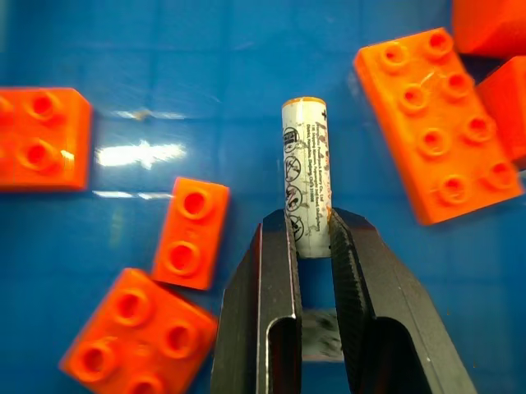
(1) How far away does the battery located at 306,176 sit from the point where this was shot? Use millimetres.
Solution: About 94 mm from the camera.
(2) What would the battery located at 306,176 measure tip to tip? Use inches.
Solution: Maybe 1.9 in.
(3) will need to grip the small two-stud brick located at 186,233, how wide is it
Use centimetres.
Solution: Best guess: 1.7 cm.
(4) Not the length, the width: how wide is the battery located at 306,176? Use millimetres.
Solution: roughly 13 mm
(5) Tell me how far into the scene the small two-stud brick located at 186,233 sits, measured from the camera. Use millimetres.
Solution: 94 mm or so.
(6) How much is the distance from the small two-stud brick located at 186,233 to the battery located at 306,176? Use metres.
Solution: It comes to 0.039 m.
